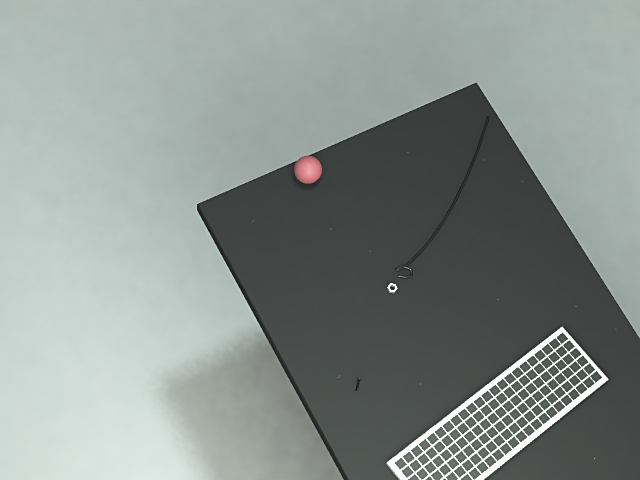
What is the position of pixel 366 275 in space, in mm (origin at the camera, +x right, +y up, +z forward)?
(88, -67, 2779)

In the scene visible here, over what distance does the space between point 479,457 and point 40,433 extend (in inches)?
48.12

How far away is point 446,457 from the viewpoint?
263.4 cm

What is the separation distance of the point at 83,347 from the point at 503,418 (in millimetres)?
1234

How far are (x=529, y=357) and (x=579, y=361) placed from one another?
0.094m

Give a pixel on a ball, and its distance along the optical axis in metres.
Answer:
[307, 169], 2.799 metres

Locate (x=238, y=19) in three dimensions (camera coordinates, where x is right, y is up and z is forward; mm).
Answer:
(-218, 590, 3928)

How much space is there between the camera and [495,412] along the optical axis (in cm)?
268.0

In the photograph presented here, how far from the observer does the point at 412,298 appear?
2770mm

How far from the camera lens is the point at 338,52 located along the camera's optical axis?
3.918 meters

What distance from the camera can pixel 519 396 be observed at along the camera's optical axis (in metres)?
2.698

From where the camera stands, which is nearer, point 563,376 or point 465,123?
point 563,376

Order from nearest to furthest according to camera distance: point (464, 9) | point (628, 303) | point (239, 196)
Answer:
point (239, 196)
point (628, 303)
point (464, 9)

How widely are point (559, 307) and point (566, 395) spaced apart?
0.181m

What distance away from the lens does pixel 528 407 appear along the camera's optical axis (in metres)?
2.691

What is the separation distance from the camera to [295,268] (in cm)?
277.0

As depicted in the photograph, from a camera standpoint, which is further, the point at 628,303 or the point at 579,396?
the point at 628,303

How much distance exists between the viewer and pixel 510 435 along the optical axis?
2663 millimetres
